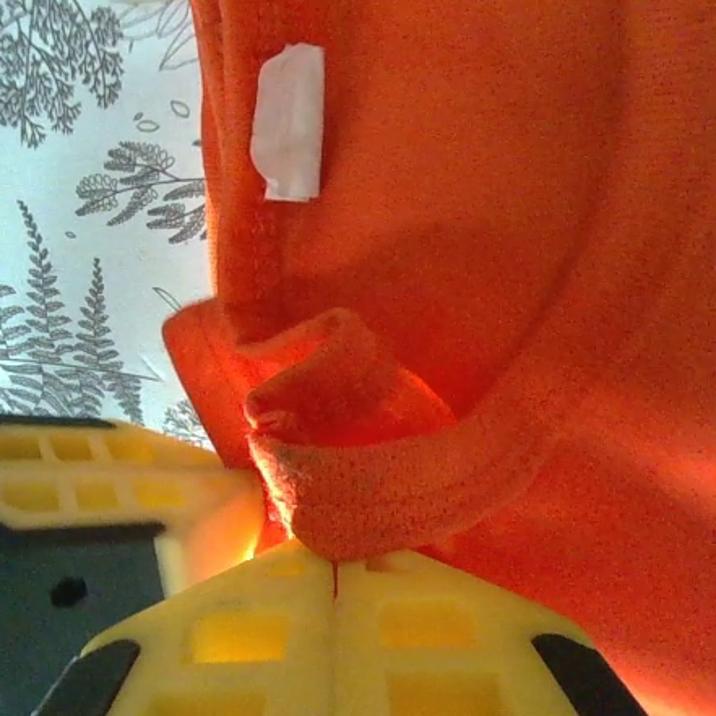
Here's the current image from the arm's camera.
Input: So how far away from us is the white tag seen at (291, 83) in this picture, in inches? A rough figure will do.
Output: 5 in
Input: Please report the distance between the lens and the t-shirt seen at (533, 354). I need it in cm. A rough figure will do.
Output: 12 cm
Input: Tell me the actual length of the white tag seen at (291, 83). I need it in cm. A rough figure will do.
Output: 3 cm
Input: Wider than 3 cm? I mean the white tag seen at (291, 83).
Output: no
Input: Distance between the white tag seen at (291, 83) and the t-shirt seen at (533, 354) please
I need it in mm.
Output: 73 mm
